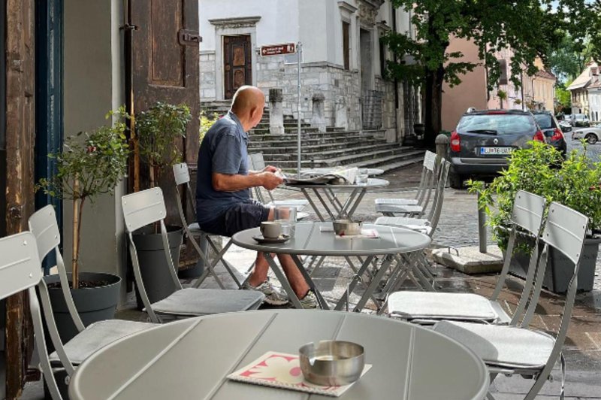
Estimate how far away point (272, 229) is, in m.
3.76
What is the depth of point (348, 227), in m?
4.00
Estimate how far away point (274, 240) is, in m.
3.74
